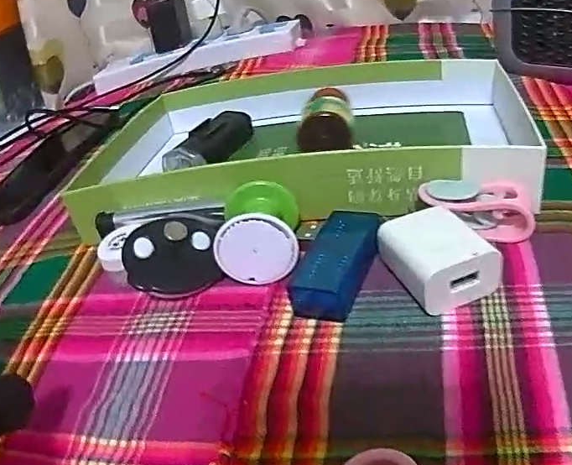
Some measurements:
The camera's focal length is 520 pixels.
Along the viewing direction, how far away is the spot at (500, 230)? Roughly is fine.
8 inches
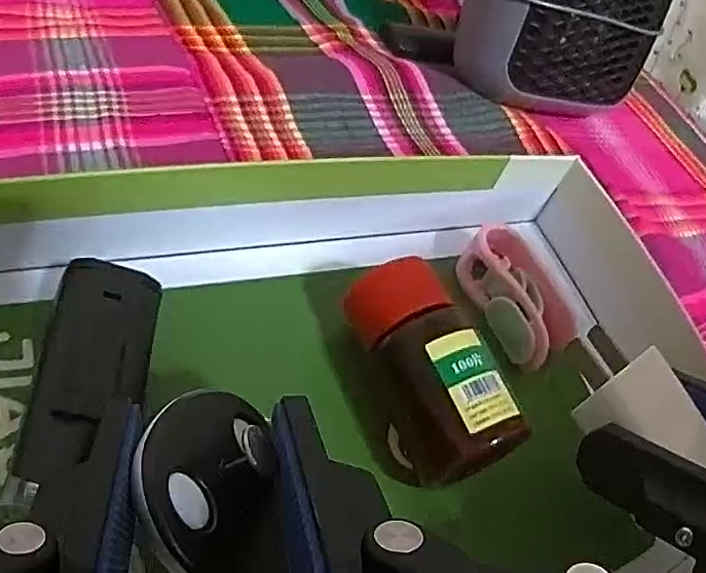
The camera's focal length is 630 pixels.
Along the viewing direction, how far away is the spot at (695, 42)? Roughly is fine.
31 inches
